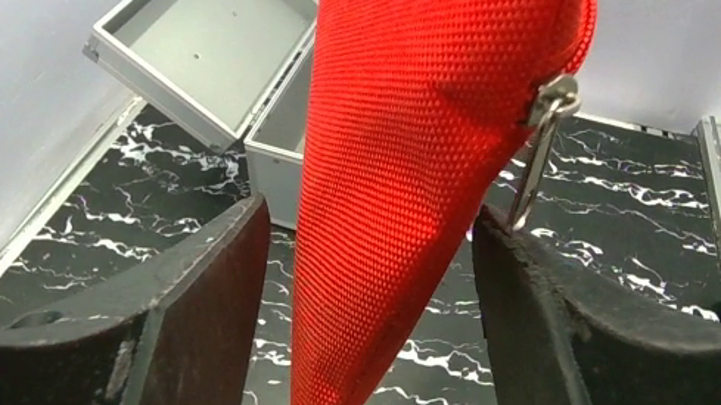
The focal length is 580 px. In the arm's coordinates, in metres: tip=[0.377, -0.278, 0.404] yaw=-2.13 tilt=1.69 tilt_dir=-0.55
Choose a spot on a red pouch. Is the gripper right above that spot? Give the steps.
Red pouch: at (422, 16)
Going straight down, the gripper lands at: (366, 218)
Error right in the picture ≈ 0.005 m
Error up in the picture ≈ -0.006 m (measured parallel to the ground, though from here the point appears above the landing spot)
Picture right, in the arm's axes = (cos(yaw), sin(yaw)) = (cos(-2.13), sin(-2.13)) = (-0.531, -0.848)
Picture up, in the arm's axes = (-sin(yaw), cos(yaw)) = (0.848, -0.531)
Move = error right × picture right + error up × picture up = 0.005 × (-0.531, -0.848) + (-0.006) × (0.848, -0.531) = (-0.008, -0.001) m
Goal = tip + move = (0.377, -0.278) + (-0.008, -0.001) = (0.369, -0.279) m
Length of the move = √((-0.008)² + (-0.001)²) = 0.008 m
Lined up (within 0.02 m)? 0.008 < 0.02, so yes
